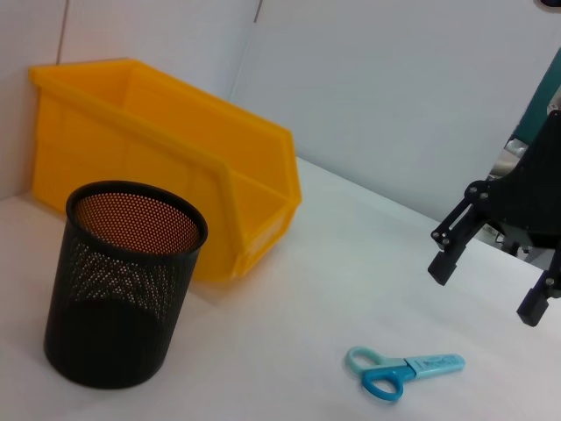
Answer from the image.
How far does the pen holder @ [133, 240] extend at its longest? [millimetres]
128 mm
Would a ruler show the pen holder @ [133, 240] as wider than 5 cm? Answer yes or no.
Yes
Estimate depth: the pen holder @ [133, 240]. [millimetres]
364 mm
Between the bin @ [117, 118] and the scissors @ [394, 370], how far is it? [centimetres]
29.2 cm
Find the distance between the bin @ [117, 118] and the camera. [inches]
16.1 in
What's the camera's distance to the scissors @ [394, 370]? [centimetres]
42.7 cm
